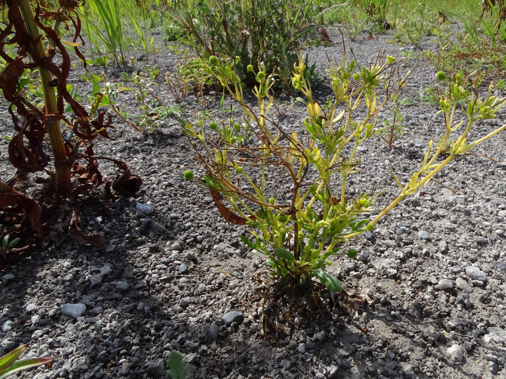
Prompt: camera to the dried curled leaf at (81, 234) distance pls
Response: 14.2 inches.

